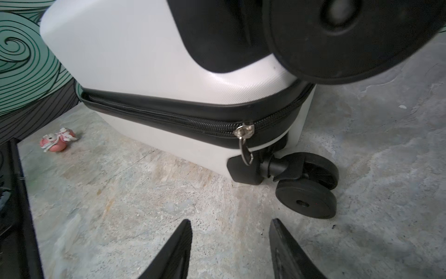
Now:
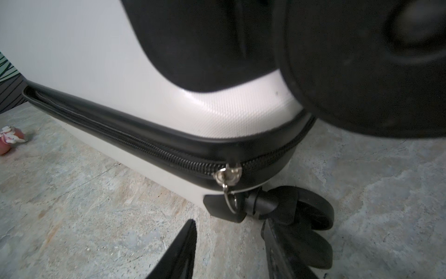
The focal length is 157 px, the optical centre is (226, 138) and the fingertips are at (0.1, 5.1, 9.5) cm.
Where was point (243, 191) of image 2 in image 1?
[257, 149]
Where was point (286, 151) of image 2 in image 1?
[289, 114]
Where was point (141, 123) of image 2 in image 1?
[180, 103]
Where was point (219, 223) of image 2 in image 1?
[240, 191]
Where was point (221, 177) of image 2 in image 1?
[239, 133]
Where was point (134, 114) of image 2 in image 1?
[175, 97]
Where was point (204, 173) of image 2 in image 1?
[227, 132]
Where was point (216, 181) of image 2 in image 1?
[236, 136]
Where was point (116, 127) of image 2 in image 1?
[159, 111]
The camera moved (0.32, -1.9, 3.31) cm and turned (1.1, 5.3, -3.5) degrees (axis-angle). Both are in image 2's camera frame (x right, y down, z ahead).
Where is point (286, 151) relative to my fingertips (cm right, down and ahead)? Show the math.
In image 1: (289, 114)
Lens distortion: small, but non-square pixels can throw off triangulation
Depth by eye ≈ 8.9 cm
Right of the camera = (x - centre x) * depth / focal length = (286 - 226) * 8.9 / 157 = 3.4 cm
Down from the camera = (y - centre y) * depth / focal length = (151 - 138) * 8.9 / 157 = 0.7 cm
From the fingertips = (right, down, depth) - fingertips = (3.4, 0.7, 8.9) - (0.1, 5.1, 9.5) = (3.3, -4.4, -0.6) cm
Between the fingers? no
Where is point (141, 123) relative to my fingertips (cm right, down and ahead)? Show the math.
In image 1: (180, 103)
Lens distortion: small
Corrected for the turn = (180, 103) rotated by (-1.1, -5.3, 3.5) degrees = (166, 102)
Disparity in x = 166 - 141 = 25 px
Pixels from centre = 166 - 226 = -60 px
Depth = (focal length * move right - pixels from centre * move ahead) / disparity = (157 * 0.32 - (-60) * 3.31) / 25 = (50.24 - (-198.6)) / 25 = 248.84 / 25 = 10.0 cm
Right of the camera = (x - centre x) * depth / focal length = (141 - 226) * 10.0 / 157 = -5.4 cm
Down from the camera = (y - centre y) * depth / focal length = (123 - 138) * 10.0 / 157 = -1.0 cm
From the fingertips = (right, down, depth) - fingertips = (-5.4, -1.0, 10.0) - (0.1, 5.1, 9.5) = (-5.5, -6.1, 0.5) cm
Between the fingers? no
